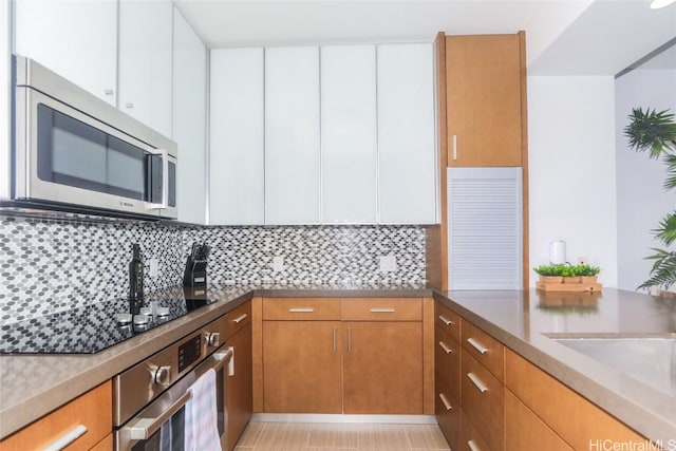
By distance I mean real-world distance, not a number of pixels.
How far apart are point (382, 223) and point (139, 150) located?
151 cm

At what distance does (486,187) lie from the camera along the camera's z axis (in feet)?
7.83

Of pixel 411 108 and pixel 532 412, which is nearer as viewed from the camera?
pixel 532 412

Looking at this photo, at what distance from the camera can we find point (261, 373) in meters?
2.40

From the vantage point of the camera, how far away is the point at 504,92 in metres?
2.39

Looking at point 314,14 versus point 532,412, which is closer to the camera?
point 532,412

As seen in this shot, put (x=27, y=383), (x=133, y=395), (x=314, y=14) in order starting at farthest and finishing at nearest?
(x=314, y=14), (x=133, y=395), (x=27, y=383)

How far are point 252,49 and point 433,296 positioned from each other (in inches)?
79.7

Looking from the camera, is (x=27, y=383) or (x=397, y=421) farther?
(x=397, y=421)

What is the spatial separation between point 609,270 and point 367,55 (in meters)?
2.13

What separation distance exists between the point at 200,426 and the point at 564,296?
6.29 feet

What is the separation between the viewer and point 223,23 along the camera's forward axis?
92.1 inches

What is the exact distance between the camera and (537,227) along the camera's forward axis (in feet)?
8.30

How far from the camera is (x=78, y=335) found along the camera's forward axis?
123 cm

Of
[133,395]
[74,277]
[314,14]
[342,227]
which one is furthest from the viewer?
[342,227]

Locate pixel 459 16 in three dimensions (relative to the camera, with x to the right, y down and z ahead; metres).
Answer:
(0.72, -1.23, 2.26)

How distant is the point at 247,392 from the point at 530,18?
2772mm

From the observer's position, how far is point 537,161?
2531 mm

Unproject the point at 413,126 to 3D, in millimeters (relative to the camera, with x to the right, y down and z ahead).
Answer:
(499, -656, 2527)

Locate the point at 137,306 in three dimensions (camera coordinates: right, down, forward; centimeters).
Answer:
(-92, 38, 177)

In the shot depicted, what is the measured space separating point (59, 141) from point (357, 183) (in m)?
1.71

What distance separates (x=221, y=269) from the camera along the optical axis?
286 cm

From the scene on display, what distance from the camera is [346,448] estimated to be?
216 centimetres
